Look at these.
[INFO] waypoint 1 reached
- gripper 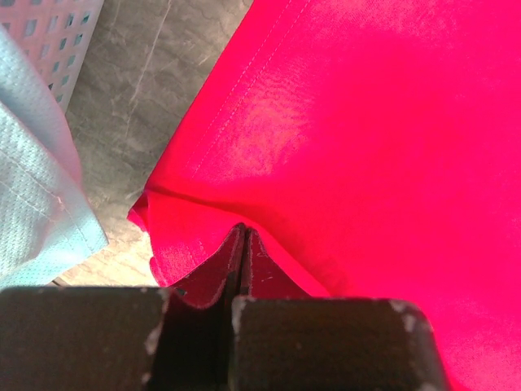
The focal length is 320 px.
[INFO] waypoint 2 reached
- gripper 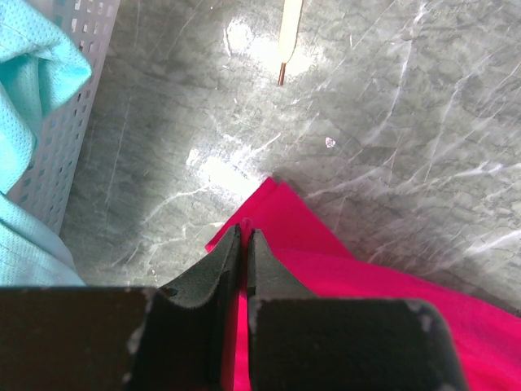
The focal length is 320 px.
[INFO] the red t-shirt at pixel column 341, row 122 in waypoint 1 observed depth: 6.1 inches.
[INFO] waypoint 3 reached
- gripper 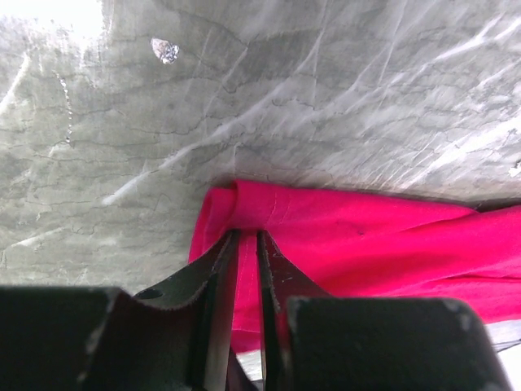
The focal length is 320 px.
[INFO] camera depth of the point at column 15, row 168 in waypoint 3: 4.1 inches.
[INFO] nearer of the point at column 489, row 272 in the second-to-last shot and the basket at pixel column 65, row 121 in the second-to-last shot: The basket at pixel column 65, row 121 in the second-to-last shot.
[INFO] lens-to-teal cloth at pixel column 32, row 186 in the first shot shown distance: 3.4 inches.
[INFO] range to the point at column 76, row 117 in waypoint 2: 8.1 inches.
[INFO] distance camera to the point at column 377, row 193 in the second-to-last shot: 8.6 inches.
